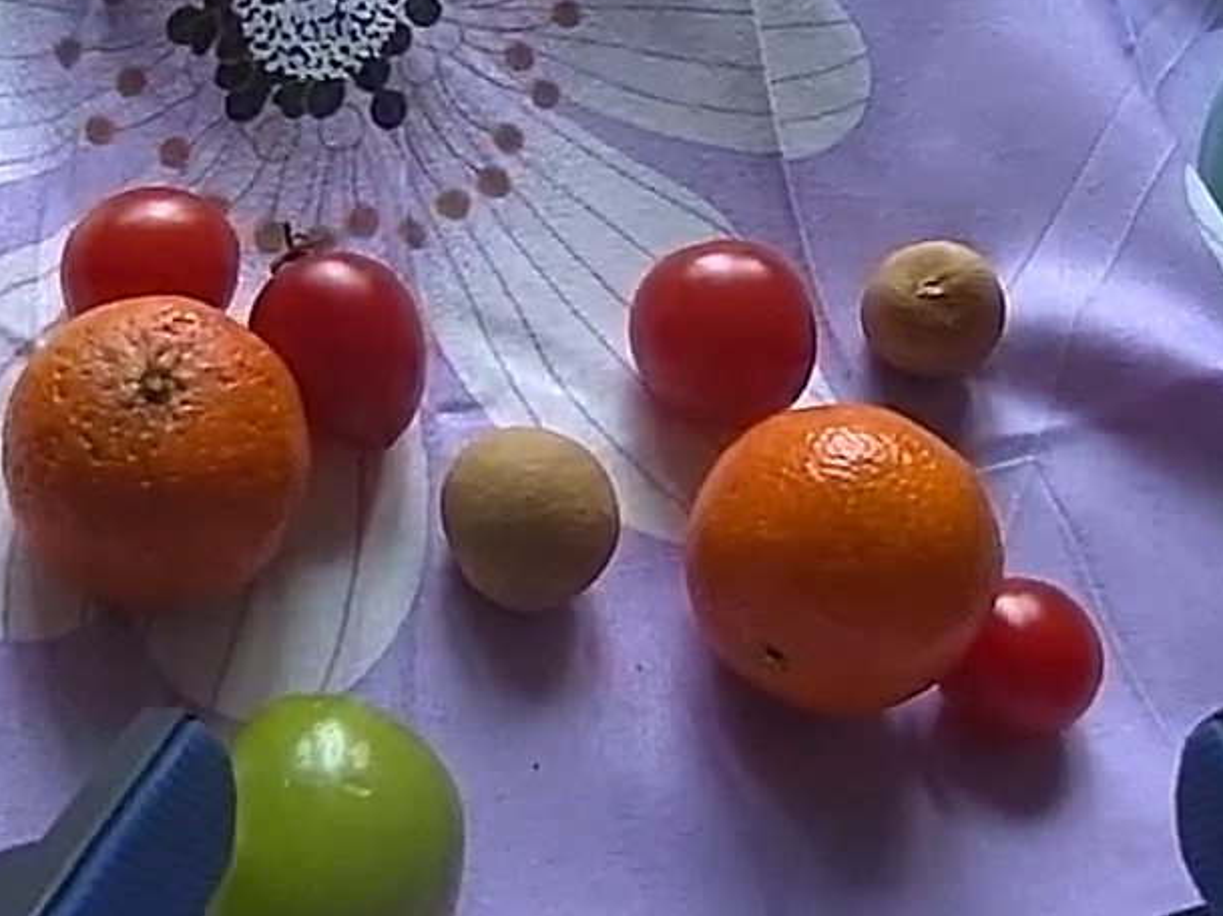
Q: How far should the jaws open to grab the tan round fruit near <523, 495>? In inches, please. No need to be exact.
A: approx. 1 inch
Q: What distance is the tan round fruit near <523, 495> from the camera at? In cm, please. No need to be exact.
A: approx. 17 centimeters
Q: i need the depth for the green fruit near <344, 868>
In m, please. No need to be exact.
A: approx. 0.12 meters
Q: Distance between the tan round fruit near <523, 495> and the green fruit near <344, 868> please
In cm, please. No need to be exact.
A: approx. 6 centimeters
